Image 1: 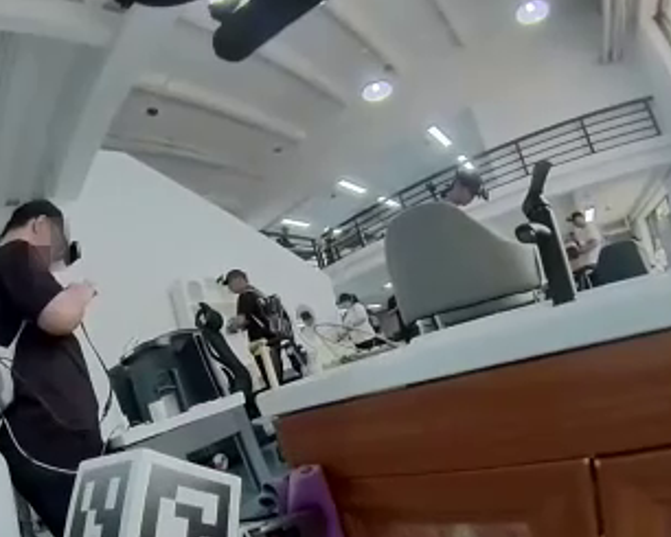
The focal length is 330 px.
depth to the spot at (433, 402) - 0.7 feet
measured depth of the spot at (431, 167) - 22.8 feet
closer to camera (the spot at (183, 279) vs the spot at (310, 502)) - the spot at (310, 502)
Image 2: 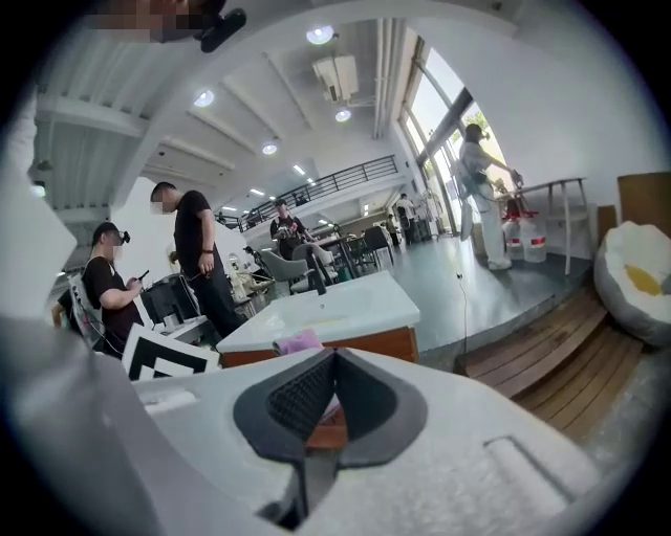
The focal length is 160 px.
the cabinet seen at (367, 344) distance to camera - 1.1 feet
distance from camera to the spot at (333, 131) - 16.7 feet
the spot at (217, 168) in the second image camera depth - 14.7 feet
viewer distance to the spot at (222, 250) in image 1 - 15.2 feet
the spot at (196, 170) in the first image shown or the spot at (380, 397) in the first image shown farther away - the spot at (196, 170) in the first image shown
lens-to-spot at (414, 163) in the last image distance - 14.6 feet
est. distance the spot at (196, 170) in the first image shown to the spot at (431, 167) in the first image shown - 14.6 feet
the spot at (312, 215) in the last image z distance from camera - 20.7 feet
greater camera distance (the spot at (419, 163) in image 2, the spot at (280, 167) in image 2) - the spot at (280, 167) in image 2
